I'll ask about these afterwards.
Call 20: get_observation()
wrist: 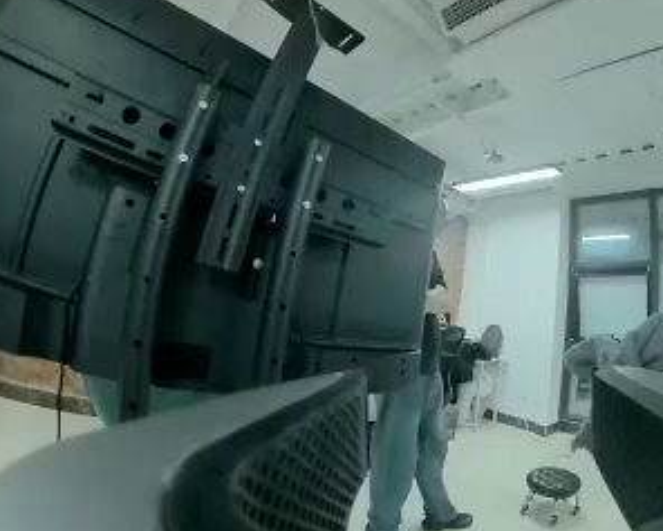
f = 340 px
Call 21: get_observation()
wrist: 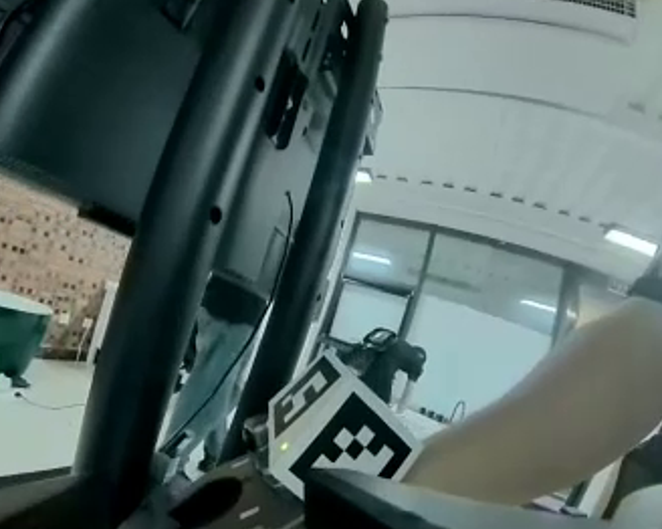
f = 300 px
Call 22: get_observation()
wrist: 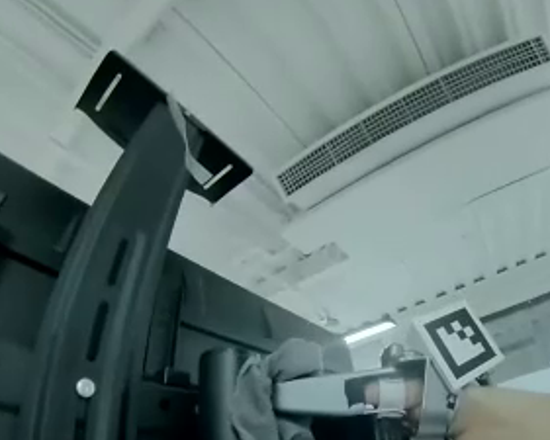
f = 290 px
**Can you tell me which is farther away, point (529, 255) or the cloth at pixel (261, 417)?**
That would be point (529, 255).

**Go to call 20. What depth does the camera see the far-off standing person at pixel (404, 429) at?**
About 1.47 metres from the camera.

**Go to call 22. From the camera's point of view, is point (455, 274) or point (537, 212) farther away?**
The more distant is point (455, 274).

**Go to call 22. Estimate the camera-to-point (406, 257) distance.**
Somewhere near 2.48 metres.

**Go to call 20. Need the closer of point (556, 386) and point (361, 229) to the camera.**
Point (361, 229) is nearer the lens.

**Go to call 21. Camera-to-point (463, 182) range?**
I'd estimate 3.49 metres.

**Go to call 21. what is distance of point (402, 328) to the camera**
About 3.74 metres from the camera.

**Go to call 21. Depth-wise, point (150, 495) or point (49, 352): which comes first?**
Should be point (150, 495).

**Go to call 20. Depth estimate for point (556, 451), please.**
Looks like 2.49 metres.

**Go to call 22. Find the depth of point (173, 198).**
Approximately 0.33 metres.

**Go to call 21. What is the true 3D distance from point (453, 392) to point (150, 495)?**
Roughly 3.85 metres in a straight line.

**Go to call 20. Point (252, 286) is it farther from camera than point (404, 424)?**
No

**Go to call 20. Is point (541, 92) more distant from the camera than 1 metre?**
Yes

